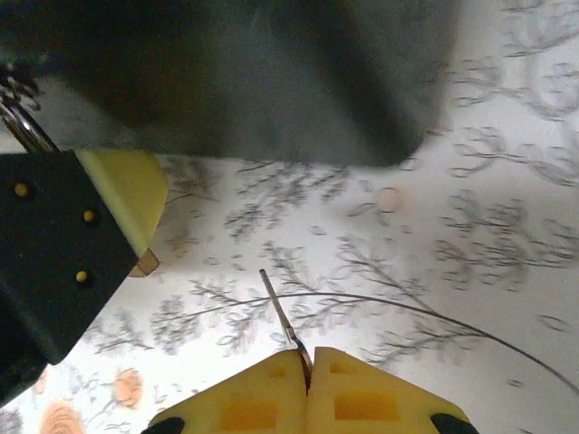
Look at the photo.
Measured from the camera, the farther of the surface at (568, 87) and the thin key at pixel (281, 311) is the thin key at pixel (281, 311).
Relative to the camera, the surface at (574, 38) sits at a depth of 4.4 in.
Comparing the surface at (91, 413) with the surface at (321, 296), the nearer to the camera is the surface at (321, 296).
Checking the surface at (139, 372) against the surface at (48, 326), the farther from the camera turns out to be the surface at (139, 372).
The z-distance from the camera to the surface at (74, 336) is 4.3 in.
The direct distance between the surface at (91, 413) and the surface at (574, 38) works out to 9.7 in.
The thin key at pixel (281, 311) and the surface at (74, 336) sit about 2.6 in from each other.
